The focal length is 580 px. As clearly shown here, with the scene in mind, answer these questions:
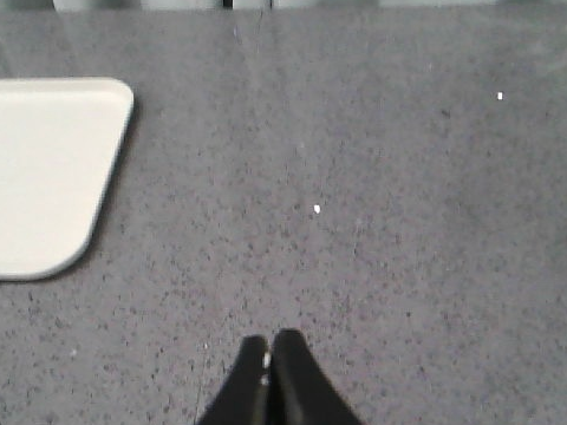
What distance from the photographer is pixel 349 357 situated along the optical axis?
330mm

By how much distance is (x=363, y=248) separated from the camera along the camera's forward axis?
0.385 m

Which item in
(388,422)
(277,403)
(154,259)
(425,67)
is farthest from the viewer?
(425,67)

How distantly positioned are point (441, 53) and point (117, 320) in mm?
375

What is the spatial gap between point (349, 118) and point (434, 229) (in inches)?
5.28

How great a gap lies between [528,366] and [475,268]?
0.229 feet

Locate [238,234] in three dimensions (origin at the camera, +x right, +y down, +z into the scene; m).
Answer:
(-0.031, 0.015, 0.398)

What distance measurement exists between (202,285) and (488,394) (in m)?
0.179

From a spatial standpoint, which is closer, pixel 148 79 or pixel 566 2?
pixel 148 79

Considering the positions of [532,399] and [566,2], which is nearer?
[532,399]

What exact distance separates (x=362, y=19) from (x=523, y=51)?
0.519 feet

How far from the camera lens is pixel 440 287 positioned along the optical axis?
360 millimetres

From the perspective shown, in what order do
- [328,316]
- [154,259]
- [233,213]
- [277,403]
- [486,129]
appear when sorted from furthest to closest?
[486,129] > [233,213] > [154,259] > [328,316] > [277,403]

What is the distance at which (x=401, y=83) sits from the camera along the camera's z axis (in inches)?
20.13

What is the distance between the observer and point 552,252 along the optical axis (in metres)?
0.374

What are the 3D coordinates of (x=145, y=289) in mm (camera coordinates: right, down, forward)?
(-88, 50, 370)

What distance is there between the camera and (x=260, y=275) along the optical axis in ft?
1.223

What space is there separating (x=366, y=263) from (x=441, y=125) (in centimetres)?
15.5

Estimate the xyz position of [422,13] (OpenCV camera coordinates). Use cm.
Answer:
(14.0, -20.1, 59.3)

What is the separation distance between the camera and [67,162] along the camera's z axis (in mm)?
456

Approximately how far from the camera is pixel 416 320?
1.129ft

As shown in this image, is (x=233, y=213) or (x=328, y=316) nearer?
(x=328, y=316)

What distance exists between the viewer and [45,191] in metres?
0.434
